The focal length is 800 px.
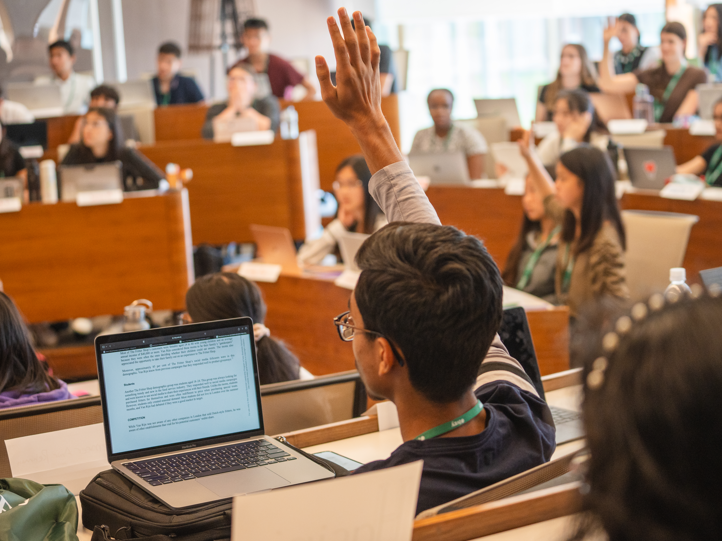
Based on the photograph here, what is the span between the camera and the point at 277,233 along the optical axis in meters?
3.76

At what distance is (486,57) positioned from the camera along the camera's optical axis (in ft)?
33.6

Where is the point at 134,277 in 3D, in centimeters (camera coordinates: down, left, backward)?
(4, 117, -414)

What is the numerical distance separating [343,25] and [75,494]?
0.92 meters

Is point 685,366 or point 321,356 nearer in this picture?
point 685,366

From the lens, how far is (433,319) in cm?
102

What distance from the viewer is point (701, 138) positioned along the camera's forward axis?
5019 mm

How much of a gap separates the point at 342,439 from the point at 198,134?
16.6 feet

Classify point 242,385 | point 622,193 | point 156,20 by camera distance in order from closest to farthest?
point 242,385
point 622,193
point 156,20

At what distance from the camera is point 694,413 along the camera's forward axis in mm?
527

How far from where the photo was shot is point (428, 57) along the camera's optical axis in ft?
34.1

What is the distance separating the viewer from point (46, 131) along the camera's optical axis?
17.5 feet

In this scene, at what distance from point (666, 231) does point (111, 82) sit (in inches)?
219

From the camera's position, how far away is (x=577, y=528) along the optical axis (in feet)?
1.96

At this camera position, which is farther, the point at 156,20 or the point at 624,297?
the point at 156,20

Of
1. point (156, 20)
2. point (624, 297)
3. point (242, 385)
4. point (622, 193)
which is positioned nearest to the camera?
point (242, 385)

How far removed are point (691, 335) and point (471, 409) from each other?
563 mm

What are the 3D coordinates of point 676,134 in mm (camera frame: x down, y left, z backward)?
(-881, -2047, -5138)

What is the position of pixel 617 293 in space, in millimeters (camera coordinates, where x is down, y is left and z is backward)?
(88, -963, -2981)

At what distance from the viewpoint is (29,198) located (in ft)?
13.7

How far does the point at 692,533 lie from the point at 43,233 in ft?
13.1

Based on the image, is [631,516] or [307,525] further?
[307,525]

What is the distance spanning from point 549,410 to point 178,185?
11.7 feet
